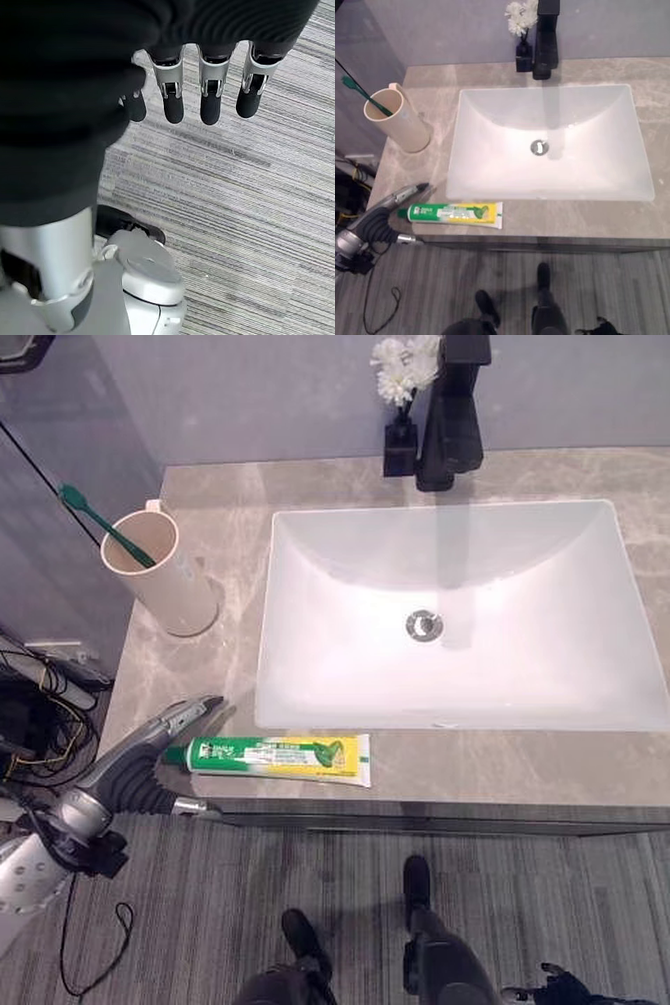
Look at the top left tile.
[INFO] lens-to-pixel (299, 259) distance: 55 cm.
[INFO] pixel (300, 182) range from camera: 58 cm.
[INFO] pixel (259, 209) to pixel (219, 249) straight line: 13 cm.
